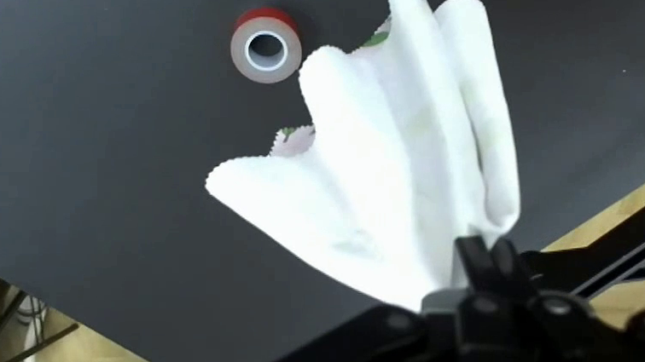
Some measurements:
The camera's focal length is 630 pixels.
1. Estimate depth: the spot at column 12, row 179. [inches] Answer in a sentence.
The spot at column 12, row 179 is at a depth of 21.7 inches.
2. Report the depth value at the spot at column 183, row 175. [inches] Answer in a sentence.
In this image, the depth of the spot at column 183, row 175 is roughly 22.1 inches.
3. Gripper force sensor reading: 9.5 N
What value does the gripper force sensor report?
9.5 N
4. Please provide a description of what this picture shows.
A black gripper holds a gathered white cloth with a patterned underside over a dark table, near a roll of tape with a red edge.
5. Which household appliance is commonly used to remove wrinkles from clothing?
An iron
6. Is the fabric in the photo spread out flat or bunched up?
Bunched up
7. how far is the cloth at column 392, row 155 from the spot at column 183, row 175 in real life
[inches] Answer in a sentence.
The actual distance between the spot at column 183, row 175 and the cloth at column 392, row 155 is close to 15.8 inches.
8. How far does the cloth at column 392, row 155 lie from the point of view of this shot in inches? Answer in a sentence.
The distance from the camera to the cloth at column 392, row 155 is 7.3 inches.
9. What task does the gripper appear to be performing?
Picking up or moving a cloth
